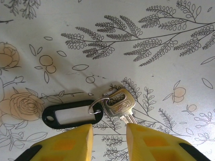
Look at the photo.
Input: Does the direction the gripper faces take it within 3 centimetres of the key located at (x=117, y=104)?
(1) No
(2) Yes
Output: (2) Yes
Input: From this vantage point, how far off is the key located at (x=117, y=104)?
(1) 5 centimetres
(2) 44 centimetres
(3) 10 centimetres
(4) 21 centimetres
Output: (3) 10 centimetres
